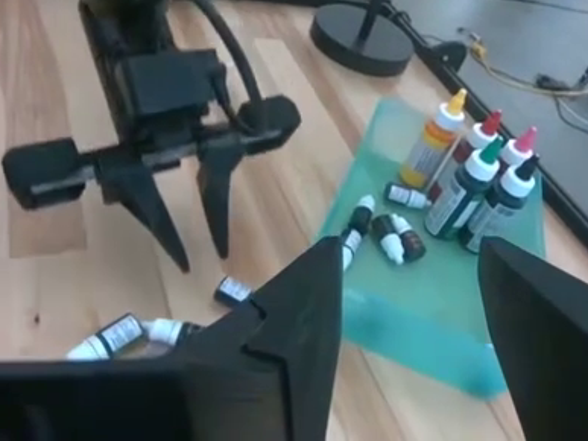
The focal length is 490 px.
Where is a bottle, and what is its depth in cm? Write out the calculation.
Pixel: (462, 195)
Opposite edges: (435, 237), (496, 138)
Apparent size = sqrt((496 - 435)**2 + (237 - 138)**2) = 116 px
Physical size ~ 11.3 cm
Depth = focal length * physical size / apparent size = 490 * 11.3 / 116 = 47.7 cm
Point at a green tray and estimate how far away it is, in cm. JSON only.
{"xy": [429, 326], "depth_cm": 32.8}
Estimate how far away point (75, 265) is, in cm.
33.9
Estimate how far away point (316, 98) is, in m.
0.597
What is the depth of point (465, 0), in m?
3.806
